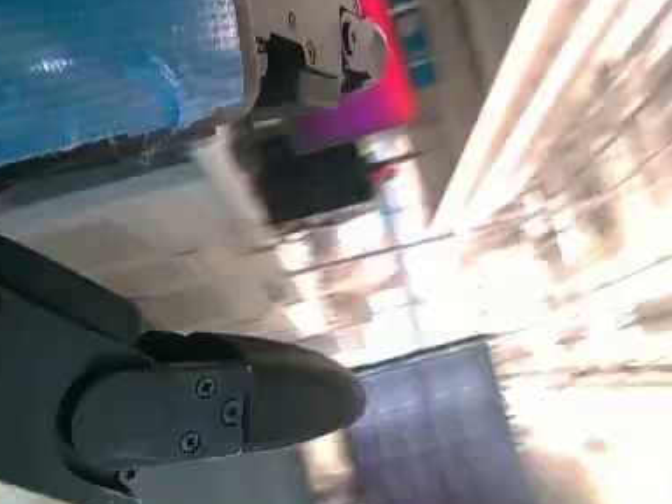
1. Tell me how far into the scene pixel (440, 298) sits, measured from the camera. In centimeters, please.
528.6 cm.
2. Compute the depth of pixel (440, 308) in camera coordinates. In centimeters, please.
527.9 cm.
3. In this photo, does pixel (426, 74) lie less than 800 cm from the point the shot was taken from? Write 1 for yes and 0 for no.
1
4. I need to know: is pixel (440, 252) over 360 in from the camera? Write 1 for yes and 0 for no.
0
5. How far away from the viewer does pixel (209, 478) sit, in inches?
47.1 in.
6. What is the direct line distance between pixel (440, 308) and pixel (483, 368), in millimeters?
3967 mm.
